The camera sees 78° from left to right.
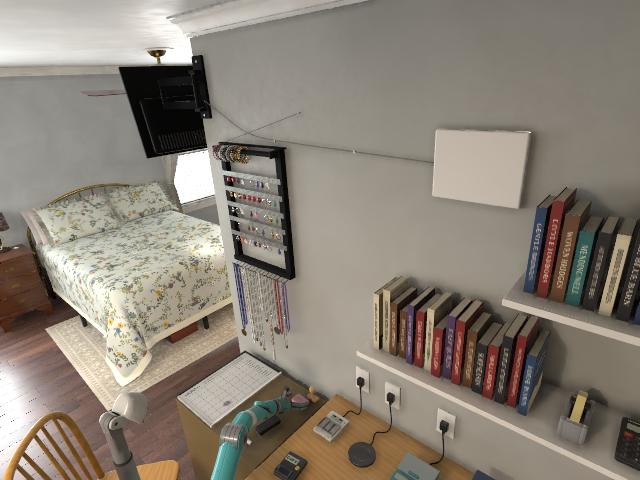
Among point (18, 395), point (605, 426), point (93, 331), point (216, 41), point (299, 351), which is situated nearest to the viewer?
point (605, 426)

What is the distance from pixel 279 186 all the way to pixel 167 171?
4.21m

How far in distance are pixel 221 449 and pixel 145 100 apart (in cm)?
157.0

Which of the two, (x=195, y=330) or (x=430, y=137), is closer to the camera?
(x=430, y=137)

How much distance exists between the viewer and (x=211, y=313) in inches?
157.57

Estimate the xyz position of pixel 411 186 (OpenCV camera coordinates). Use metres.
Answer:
(0.292, -0.171, 1.253)

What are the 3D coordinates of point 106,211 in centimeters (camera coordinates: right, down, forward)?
(-239.2, -31.9, 439.1)

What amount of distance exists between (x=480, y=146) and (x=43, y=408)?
3.46 meters

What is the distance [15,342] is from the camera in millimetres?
3729

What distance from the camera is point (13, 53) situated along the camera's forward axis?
108.00 inches

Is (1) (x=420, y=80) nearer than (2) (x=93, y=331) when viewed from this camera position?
Yes

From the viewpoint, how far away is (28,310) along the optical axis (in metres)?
3.99

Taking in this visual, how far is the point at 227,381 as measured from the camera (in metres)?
2.04

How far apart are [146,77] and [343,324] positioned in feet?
4.97

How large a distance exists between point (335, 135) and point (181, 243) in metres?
2.86

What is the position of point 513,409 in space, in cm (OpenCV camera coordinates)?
(53.3, 46.7, 107.9)

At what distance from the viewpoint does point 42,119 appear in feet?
13.75

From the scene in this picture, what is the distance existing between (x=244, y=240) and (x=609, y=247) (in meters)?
1.46

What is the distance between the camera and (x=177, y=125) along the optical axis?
1.99 m

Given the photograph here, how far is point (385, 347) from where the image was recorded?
1.33 meters

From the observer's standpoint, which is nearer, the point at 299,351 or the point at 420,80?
the point at 420,80

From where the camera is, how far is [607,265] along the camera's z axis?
900 mm

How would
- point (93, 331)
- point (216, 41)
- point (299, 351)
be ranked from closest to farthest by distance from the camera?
point (216, 41) → point (299, 351) → point (93, 331)
